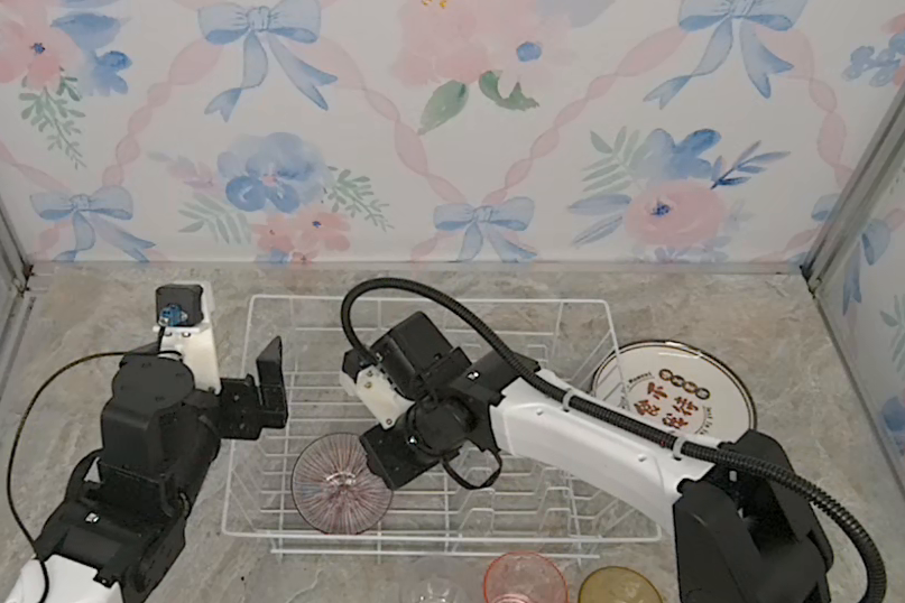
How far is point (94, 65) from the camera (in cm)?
101.5
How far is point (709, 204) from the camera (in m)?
1.179
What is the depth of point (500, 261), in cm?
126.1
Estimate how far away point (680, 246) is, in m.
1.251
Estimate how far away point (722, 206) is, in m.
1.186
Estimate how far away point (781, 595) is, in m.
0.549
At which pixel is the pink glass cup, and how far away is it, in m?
(523, 602), 0.906 m
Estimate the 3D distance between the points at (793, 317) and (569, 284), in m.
0.312
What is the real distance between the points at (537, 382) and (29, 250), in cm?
87.8
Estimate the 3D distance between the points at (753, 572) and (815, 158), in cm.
78.7
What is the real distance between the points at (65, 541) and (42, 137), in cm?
70.7
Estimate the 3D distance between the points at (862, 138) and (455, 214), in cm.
53.8
